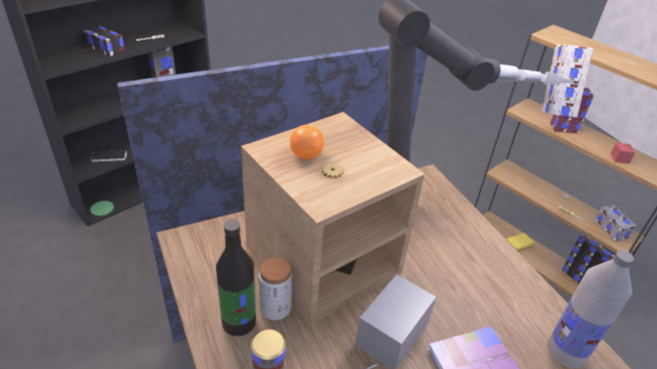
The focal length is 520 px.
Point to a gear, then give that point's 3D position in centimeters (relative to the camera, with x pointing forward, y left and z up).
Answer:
(332, 171), at (109.0, -0.8, 2.8)

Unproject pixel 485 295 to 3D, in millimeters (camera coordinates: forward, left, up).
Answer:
(1276, -384, -272)

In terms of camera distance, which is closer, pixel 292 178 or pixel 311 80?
pixel 292 178

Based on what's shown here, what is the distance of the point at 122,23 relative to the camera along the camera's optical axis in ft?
7.140

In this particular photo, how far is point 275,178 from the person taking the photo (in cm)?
107.1

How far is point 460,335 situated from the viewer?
115.8 centimetres

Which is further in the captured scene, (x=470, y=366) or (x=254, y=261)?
(x=254, y=261)

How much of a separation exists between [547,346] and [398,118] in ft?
2.046

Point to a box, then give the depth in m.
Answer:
(394, 321), 1.082 m

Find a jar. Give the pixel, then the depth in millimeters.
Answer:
[275, 288], 1108 millimeters

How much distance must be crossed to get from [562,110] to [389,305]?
2.510 ft

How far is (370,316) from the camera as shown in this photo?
108.7cm

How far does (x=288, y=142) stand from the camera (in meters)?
1.174

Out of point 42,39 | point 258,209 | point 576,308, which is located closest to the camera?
point 576,308

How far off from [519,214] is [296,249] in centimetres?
181.6

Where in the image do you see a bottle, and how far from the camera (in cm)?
(235,284), 103.5 cm

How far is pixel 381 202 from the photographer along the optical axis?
1.255m

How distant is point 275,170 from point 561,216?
145.6 cm

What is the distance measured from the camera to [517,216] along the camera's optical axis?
8.484 feet

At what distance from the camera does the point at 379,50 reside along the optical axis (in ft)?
4.958

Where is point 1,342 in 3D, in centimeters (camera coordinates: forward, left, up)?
(188.3, 116.5, -56.3)
